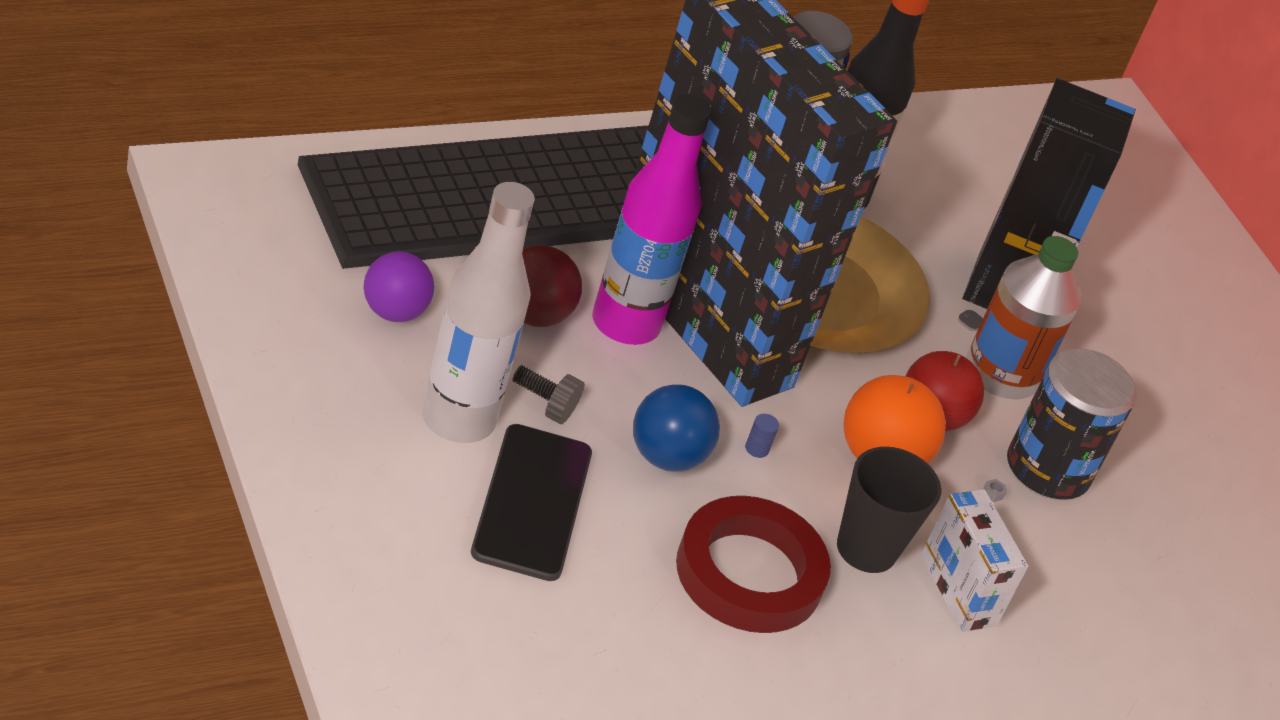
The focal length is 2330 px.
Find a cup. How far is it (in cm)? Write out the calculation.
Location: (885, 507)
Opposite edges: (845, 559), (914, 455)
Size in pixels = √((914 − 845)² + (559 − 455)²) = 125 px
True size ≈ 9.7 cm
Depth = focal length × true size / size in pixels = 2330 × 9.7 / 125 = 180.8 cm
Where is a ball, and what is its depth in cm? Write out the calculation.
Location: (676, 428)
Opposite edges: (676, 384), (676, 471)
Size in pixels = 471 − 384 = 87 px
True size ≈ 6.7 cm
Depth = focal length × true size / size in pixels = 2330 × 6.7 / 87 = 179.4 cm
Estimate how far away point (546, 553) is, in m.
1.738
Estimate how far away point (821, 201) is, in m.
1.755
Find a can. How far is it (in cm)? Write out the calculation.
Location: (1071, 424)
Opposite edges: (1037, 493), (1106, 355)
Size in pixels = √((1106 − 1037)² + (493 − 355)²) = 154 px
True size ≈ 12.7 cm
Depth = focal length × true size / size in pixels = 2330 × 12.7 / 154 = 192.1 cm
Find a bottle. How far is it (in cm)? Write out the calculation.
Location: (1027, 320)
Opposite edges: (992, 298), (1065, 334)
Size in pixels = √((1065 − 992)² + (334 − 298)²) = 81 px
True size ≈ 6.7 cm
Depth = focal length × true size / size in pixels = 2330 × 6.7 / 81 = 192.7 cm
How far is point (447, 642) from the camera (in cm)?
166.9
